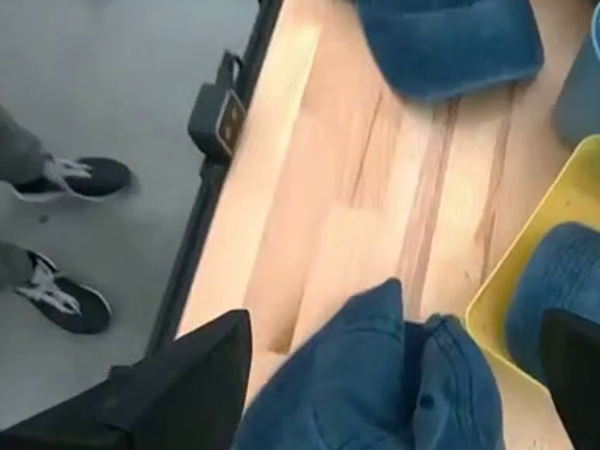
Question: Distance from camera: which is greater, pixel x=469, y=53 or pixel x=180, y=41?
Answer: Pixel x=180, y=41.

Question: Camera distance of pixel x=538, y=122? (Unit: centimeters)
Answer: Roughly 43.3 cm.

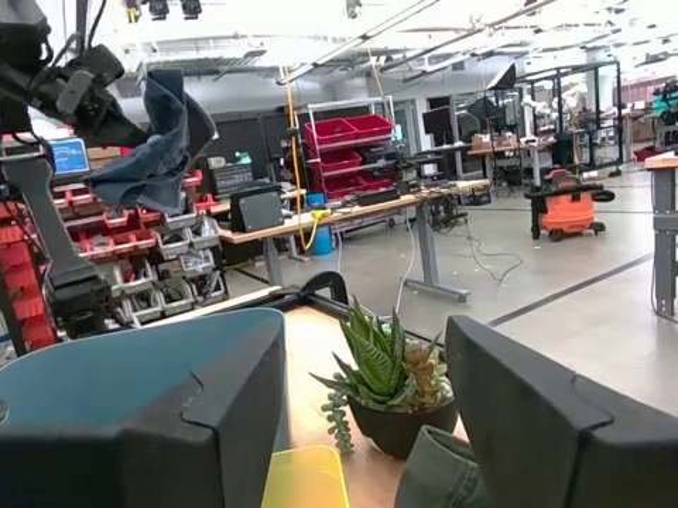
Question: Distance from camera: which is greater, pixel x=430, y=356 or pixel x=513, y=342?
Answer: Pixel x=430, y=356.

Question: Camera distance of pixel x=394, y=146? (Unit: centimeters)
Answer: Roughly 632.9 cm.

